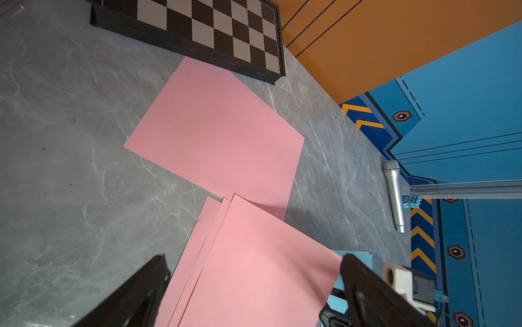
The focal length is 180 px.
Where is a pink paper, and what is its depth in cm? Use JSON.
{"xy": [209, 131], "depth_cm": 31.2}
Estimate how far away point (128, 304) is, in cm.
6.6
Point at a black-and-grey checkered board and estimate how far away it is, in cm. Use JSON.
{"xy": [234, 26], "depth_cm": 32.8}
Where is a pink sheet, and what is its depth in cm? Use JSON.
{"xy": [209, 211], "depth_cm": 29.0}
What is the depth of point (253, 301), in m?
0.307
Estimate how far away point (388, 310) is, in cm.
6.7
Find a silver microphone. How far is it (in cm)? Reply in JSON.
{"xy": [390, 167], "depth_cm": 63.4}
